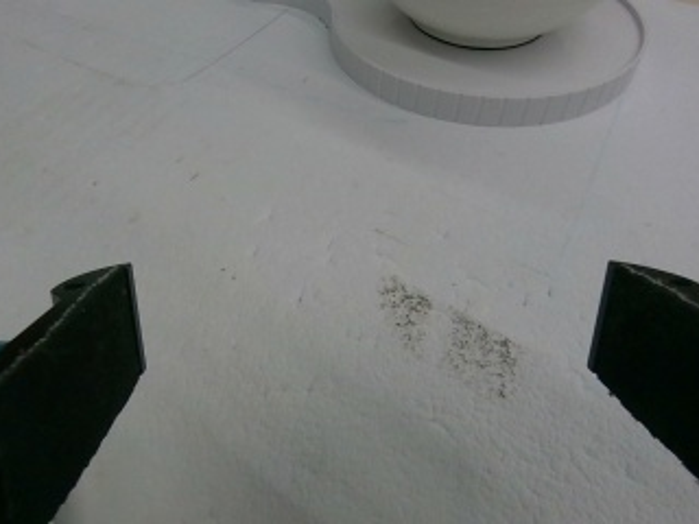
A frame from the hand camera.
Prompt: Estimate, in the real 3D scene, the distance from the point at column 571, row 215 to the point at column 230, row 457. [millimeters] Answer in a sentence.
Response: It comes to 154 millimeters.

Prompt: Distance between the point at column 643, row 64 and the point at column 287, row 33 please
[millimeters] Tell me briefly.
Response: Straight line: 196 millimeters.

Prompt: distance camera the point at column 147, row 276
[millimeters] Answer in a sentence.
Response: It's 169 millimeters away.

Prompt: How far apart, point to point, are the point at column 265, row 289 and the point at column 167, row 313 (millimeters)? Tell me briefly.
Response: Looks like 35 millimeters.

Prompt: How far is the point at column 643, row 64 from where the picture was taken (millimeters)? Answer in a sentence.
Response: I'd estimate 263 millimeters.

